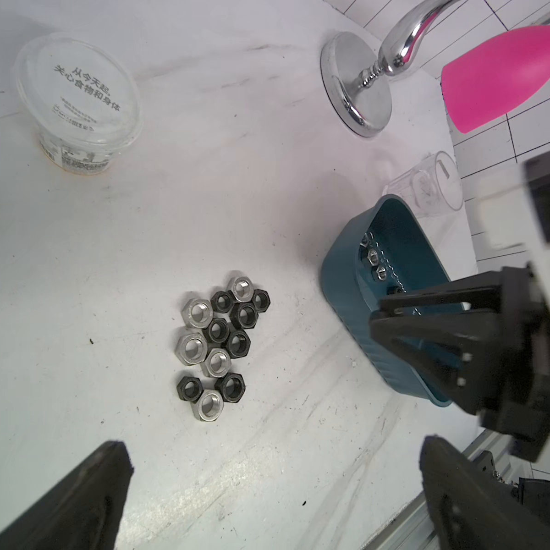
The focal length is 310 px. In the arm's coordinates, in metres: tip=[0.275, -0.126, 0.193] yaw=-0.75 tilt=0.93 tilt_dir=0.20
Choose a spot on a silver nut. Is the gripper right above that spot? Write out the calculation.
Silver nut: at (190, 344)
Spot straight below the gripper: (120, 396)
Gap right in the image: about 0.053 m
Gap up in the image: about 0.037 m
Image right, in the arm's axes = (cos(yaw), sin(yaw)) = (cos(-0.75), sin(-0.75)) = (0.732, -0.682)
Image up, in the arm's axes = (-sin(yaw), cos(yaw)) = (0.682, 0.732)
Move = gap right * image right + gap up * image up = 0.053 * (0.732, -0.682) + 0.037 * (0.682, 0.732) = (0.064, -0.009) m
Goal = tip + move = (0.275, -0.126) + (0.064, -0.009) = (0.339, -0.135) m
Distance to move = sqrt(0.064^2 + (-0.009)^2) = 0.065 m
Lined up (within 0.02 m)? 0.065 >= 0.02, so no
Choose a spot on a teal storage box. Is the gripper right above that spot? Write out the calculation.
Teal storage box: at (352, 287)
Spot straight below the gripper: (120, 396)
Gap right in the image: about 0.202 m
Gap up in the image: about 0.093 m
Image right, in the arm's axes = (cos(yaw), sin(yaw)) = (cos(-0.75), sin(-0.75)) = (0.732, -0.682)
Image up, in the arm's axes = (-sin(yaw), cos(yaw)) = (0.682, 0.732)
Move = gap right * image right + gap up * image up = 0.202 * (0.732, -0.682) + 0.093 * (0.682, 0.732) = (0.211, -0.070) m
Goal = tip + move = (0.275, -0.126) + (0.211, -0.070) = (0.486, -0.196) m
Distance to move = sqrt(0.211^2 + (-0.070)^2) = 0.222 m
Lined up (within 0.02 m)? 0.222 >= 0.02, so no
